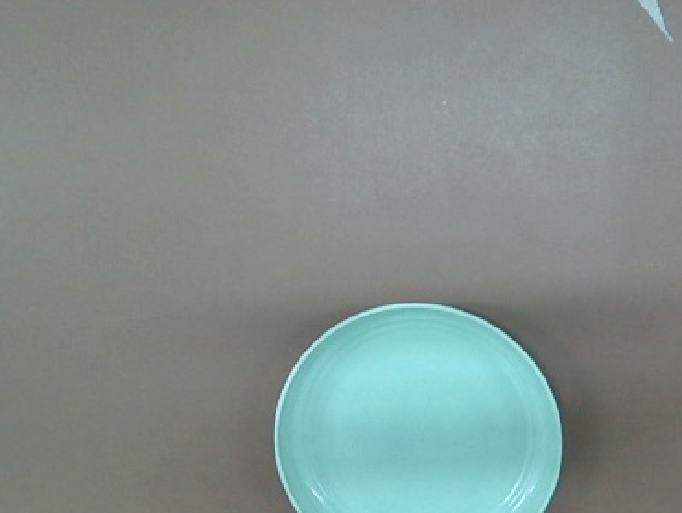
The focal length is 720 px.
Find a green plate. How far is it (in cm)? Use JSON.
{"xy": [421, 425], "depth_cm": 51.1}
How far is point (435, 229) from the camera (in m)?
0.487
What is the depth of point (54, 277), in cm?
50.9
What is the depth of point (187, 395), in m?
0.521
